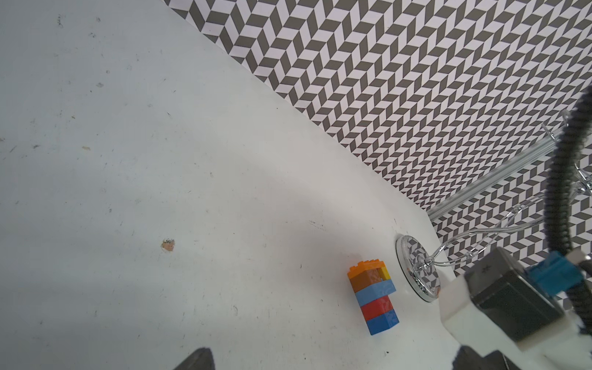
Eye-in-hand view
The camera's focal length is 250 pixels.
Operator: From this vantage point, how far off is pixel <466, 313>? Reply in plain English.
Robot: The scene depth at pixel <466, 313> is 11.4 centimeters.
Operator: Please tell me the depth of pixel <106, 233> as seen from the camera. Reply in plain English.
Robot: Looking through the camera, pixel <106, 233> is about 19.4 centimeters away.
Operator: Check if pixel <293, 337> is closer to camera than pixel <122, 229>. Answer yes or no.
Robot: no
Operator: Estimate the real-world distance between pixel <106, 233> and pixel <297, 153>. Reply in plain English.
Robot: The real-world distance between pixel <106, 233> and pixel <297, 153> is approximately 31.0 centimeters.
